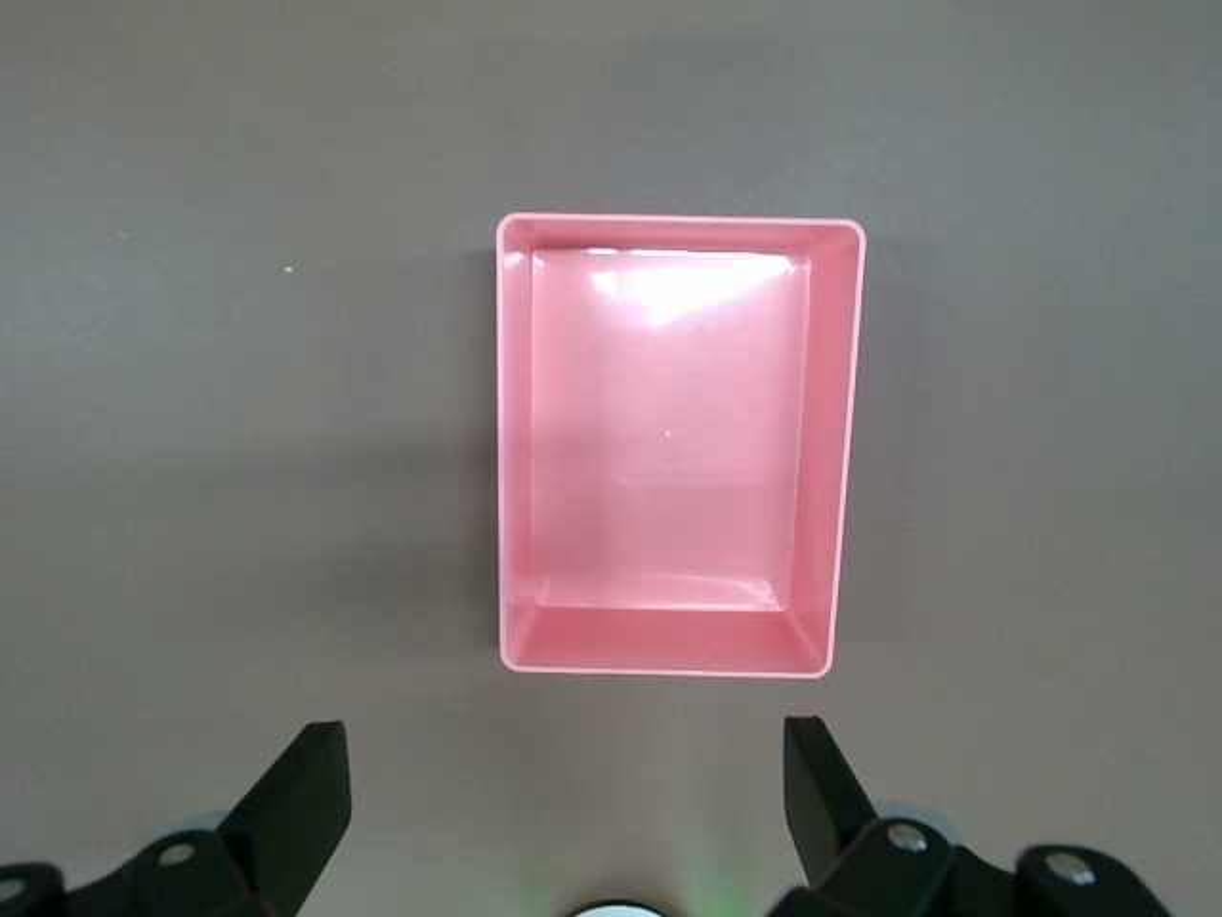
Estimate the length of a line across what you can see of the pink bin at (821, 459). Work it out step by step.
Real size: about 24.4 cm
Edges: (499, 442), (848, 449)
Size in the image = sqrt((848 - 499)^2 + (449 - 442)^2) = 349 px
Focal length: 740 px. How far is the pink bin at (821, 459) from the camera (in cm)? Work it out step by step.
Distance = focal length * real size / size in the image = 740 * 24.4 / 349 = 51.7 cm
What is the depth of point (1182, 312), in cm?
57.5
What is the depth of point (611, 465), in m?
0.609
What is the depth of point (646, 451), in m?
0.606
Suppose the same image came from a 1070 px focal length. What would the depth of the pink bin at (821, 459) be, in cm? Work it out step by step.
Distance = focal length * real size / size in the image = 1070 * 24.4 / 349 = 74.8 cm
